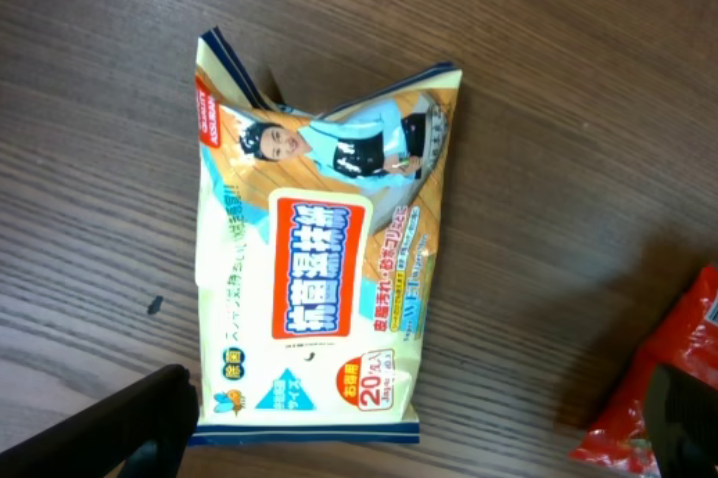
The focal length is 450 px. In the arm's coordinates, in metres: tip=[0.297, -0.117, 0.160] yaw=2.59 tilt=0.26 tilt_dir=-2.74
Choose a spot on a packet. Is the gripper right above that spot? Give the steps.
Packet: pixel (319, 196)
Where the gripper would land: (375, 229)
Gap right in the picture: about -0.026 m
Gap up in the picture: about 0.020 m
Picture right, in the arm's axes = (cos(yaw), sin(yaw)) = (cos(2.59), sin(2.59)) = (-0.852, 0.524)
Picture up, in the arm's axes = (-sin(yaw), cos(yaw)) = (-0.524, -0.852)
Move = gap right * picture right + gap up * picture up = -0.026 * (-0.852, 0.524) + 0.020 * (-0.524, -0.852) = (0.012, -0.031) m
Goal = tip + move = (0.297, -0.117) + (0.012, -0.031) = (0.309, -0.148) m
Distance to move = sqrt(0.012^2 + (-0.031)^2) = 0.033 m
Lined up (within 0.02 m)? 0.033 >= 0.02, so no
